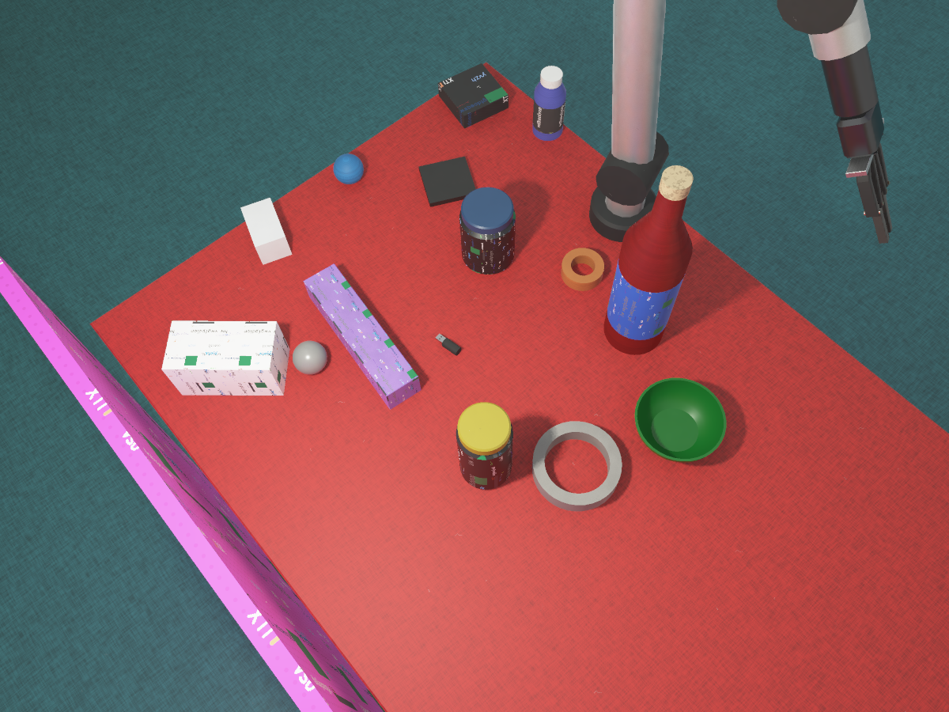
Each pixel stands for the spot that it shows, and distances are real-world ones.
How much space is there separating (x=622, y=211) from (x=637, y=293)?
0.209 meters

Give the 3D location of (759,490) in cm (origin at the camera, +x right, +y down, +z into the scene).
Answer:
(33.3, 15.7, 97.5)

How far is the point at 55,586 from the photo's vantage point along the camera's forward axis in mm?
1551

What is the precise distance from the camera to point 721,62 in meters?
2.119

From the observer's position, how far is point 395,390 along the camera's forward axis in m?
1.002

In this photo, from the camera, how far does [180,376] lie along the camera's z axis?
1.001 m

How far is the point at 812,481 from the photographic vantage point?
97.8 cm

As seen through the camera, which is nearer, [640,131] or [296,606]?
[640,131]

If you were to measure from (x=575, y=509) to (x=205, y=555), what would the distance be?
414 mm

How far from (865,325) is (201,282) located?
4.436ft

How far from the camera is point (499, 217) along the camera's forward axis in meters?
1.035

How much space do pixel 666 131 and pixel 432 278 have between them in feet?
3.692

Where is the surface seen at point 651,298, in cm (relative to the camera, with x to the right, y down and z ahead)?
(19.9, -6.4, 93.8)

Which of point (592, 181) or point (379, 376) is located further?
point (592, 181)

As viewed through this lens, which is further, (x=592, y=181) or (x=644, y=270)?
(x=592, y=181)

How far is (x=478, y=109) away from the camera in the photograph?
1223mm

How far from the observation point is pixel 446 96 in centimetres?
124.4
